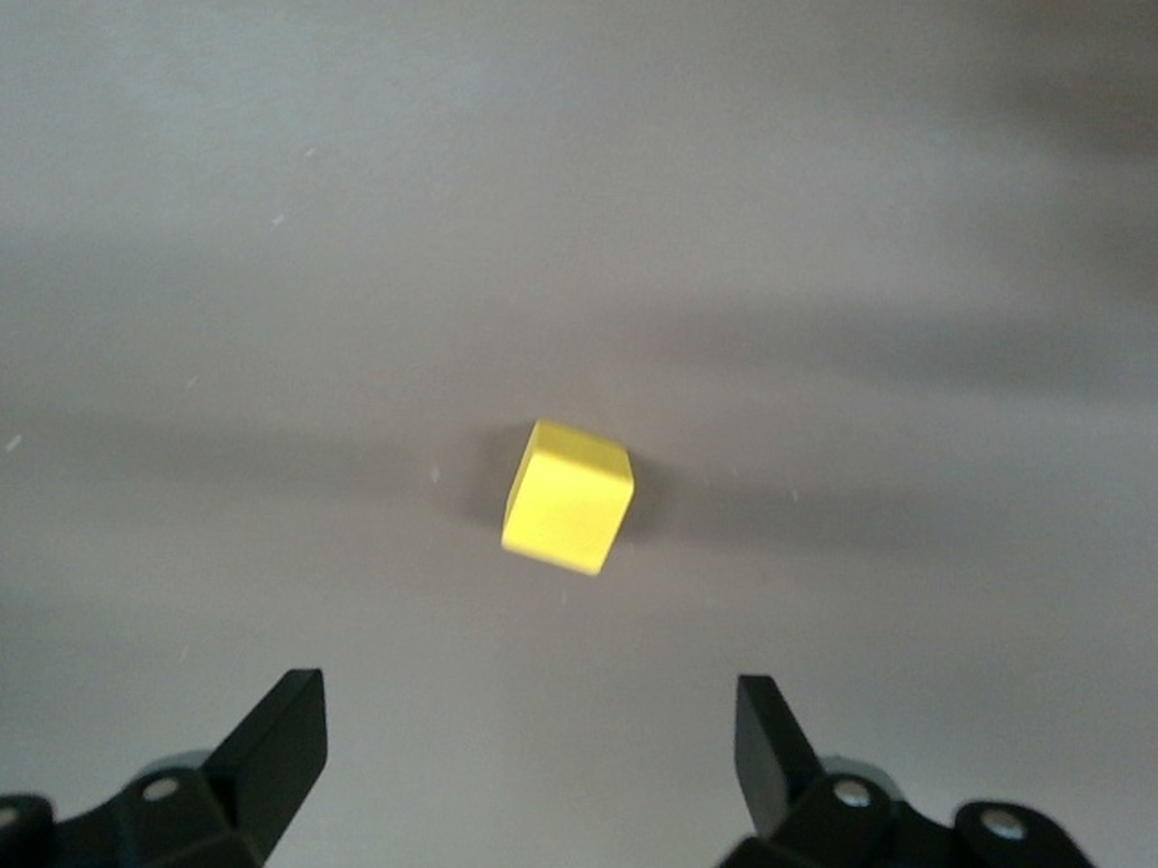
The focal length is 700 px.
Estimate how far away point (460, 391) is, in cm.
35.7
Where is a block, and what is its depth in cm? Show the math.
Location: (569, 498)
Opposite edges: (548, 563), (591, 434)
Size in the image = sqrt((591 - 548)^2 + (563 - 434)^2) = 136 px
Actual size ≈ 6.8 cm
Distance from the camera = focal length * actual size / size in the image = 700 * 6.8 / 136 = 35.0 cm
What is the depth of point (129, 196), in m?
0.324
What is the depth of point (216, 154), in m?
0.318
